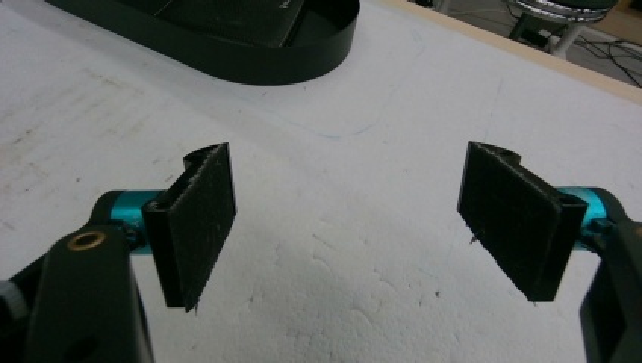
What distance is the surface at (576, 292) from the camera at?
It's roughly 16.4 centimeters from the lens.
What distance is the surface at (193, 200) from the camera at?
It's roughly 8.2 centimeters from the lens.
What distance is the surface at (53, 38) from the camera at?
It's roughly 23.3 centimeters from the lens.
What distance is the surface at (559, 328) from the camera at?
It's roughly 15.2 centimeters from the lens.
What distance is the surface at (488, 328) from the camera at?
It's roughly 14.8 centimeters from the lens.
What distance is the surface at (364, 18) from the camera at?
It's roughly 30.7 centimeters from the lens.
